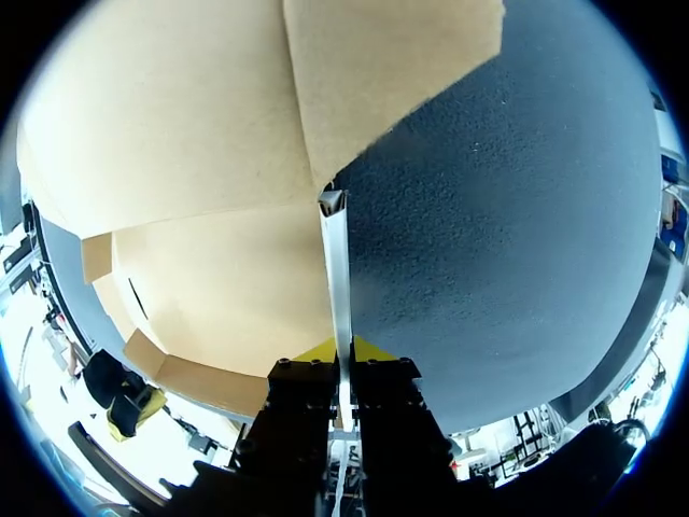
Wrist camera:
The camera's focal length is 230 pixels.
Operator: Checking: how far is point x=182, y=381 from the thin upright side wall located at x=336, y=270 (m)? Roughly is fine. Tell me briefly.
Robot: Around 0.19 m.
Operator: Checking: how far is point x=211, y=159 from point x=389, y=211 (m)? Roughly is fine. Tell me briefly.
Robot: Around 0.09 m.
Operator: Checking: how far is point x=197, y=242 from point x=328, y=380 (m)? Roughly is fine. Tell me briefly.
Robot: Around 0.10 m.
